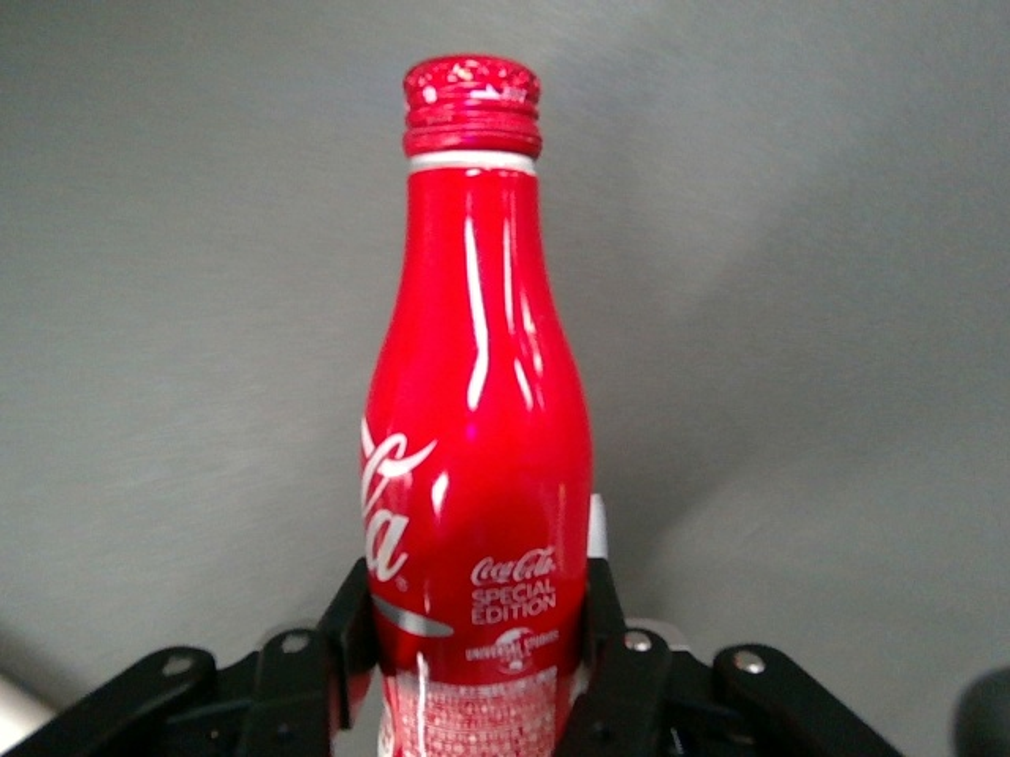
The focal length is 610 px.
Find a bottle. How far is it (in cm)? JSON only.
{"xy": [475, 426], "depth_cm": 10.6}
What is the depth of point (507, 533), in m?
0.11
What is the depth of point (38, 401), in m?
0.18
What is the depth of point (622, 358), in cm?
17.8
